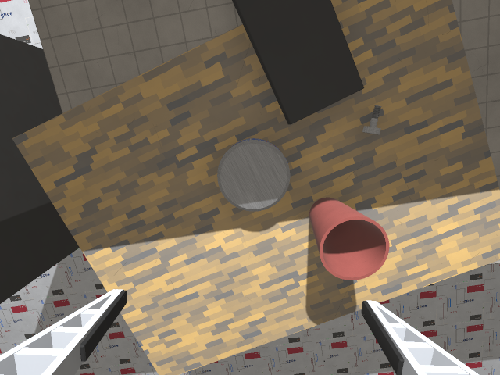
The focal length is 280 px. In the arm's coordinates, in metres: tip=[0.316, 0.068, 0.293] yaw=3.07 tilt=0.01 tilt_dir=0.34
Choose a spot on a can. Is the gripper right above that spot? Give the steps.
Can: at (253, 175)
Where the gripper would land: (251, 181)
Offset right in the picture ≈ 0.002 m
Offset up in the picture ≈ 0.008 m
Picture right, in the arm's axes = (cos(yaw), sin(yaw)) = (cos(3.07), sin(3.07)) = (-0.997, 0.072)
Picture up, in the arm's axes = (-sin(yaw), cos(yaw)) = (-0.072, -0.997)
Move = offset right · picture right + offset up · picture up = 0.002 · (-0.997, 0.072) + 0.008 · (-0.072, -0.997) = (-0.003, -0.008) m
Target = tip + move = (0.316, 0.068) + (-0.003, -0.008) = (0.313, 0.060) m
Length of the move = √((-0.003)² + (-0.008)²) = 0.009 m
Lined up (within 0.02 m)? 0.009 < 0.02, so yes
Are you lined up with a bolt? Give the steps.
Bolt: at (373, 122)
Where the gripper would land: (251, 181)
Offset right in the picture ≈ 0.140 m
Offset up in the picture ≈ 0.073 m
Picture right, in the arm's axes = (cos(yaw), sin(yaw)) = (cos(3.07), sin(3.07)) = (-0.997, 0.072)
Picture up, in the arm's axes = (-sin(yaw), cos(yaw)) = (-0.072, -0.997)
Move = offset right · picture right + offset up · picture up = 0.140 · (-0.997, 0.072) + 0.073 · (-0.072, -0.997) = (-0.145, -0.063) m
Target = tip + move = (0.316, 0.068) + (-0.145, -0.063) = (0.171, 0.005) m
Length of the move = √((-0.145)² + (-0.063)²) = 0.158 m
Lined up (within 0.02 m)? 0.158 ≥ 0.02, so no
